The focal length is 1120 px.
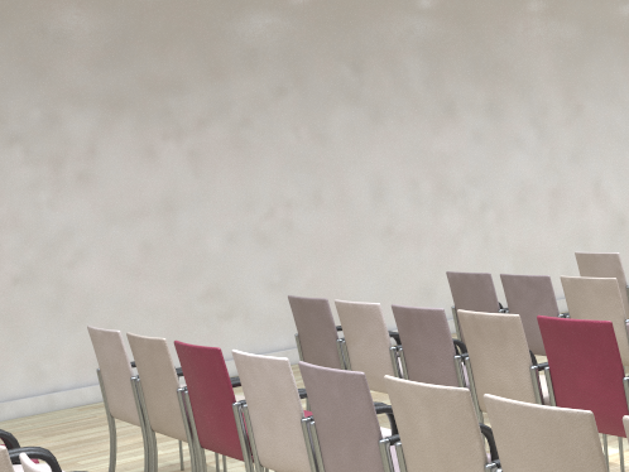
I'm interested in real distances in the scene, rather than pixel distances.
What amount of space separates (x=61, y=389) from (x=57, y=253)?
1.03m

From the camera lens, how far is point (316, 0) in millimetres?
9967

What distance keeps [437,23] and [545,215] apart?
2318mm

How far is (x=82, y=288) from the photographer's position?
29.1ft

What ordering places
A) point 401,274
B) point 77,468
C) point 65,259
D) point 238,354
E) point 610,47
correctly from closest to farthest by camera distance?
point 238,354 → point 77,468 → point 65,259 → point 401,274 → point 610,47

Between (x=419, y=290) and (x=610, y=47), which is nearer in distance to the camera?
(x=419, y=290)

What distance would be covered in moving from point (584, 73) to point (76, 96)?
5.58 meters

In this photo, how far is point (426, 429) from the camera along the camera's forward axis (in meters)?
3.71

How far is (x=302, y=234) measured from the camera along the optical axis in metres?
9.90

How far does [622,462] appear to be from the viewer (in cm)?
527

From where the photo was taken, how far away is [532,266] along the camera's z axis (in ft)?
37.2

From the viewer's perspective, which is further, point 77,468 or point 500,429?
point 77,468

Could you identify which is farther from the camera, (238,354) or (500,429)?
(238,354)

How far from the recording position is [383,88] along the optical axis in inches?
408

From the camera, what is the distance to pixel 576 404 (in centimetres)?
490

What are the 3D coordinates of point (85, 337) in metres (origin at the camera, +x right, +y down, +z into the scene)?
(-1.75, 0.77, 8.89)

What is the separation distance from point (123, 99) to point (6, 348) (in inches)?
82.5

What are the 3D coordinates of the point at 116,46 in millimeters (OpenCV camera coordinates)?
(-1562, -1513, 8999)

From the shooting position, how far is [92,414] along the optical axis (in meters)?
8.42

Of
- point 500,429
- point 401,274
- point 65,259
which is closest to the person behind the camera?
point 500,429

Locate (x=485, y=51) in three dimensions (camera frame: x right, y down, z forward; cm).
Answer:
(171, -185, 1101)

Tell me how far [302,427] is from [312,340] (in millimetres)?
2252

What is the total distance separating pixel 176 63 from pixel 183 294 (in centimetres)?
189
